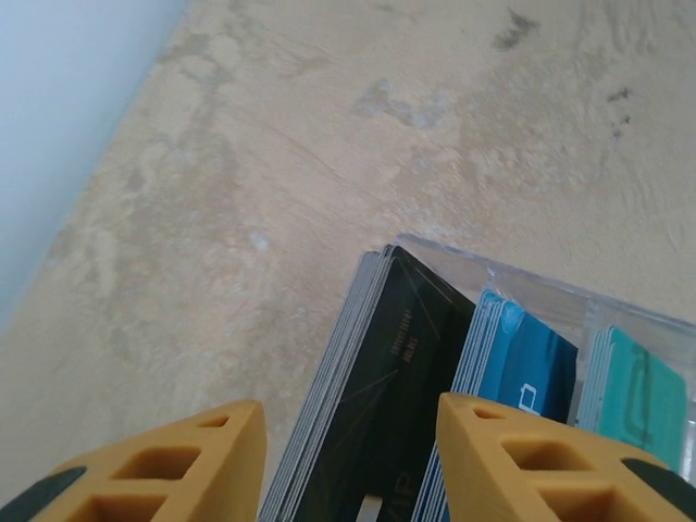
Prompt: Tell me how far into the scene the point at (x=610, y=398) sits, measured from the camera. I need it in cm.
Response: 12.7 centimeters

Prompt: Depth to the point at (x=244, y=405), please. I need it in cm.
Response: 8.7 centimeters

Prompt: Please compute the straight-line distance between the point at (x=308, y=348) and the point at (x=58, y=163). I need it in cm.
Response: 27.4 centimeters

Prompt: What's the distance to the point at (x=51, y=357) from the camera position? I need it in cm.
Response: 25.0 centimeters

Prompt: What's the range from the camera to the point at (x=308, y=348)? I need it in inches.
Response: 8.3 inches

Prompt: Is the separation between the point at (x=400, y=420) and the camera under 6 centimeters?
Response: No

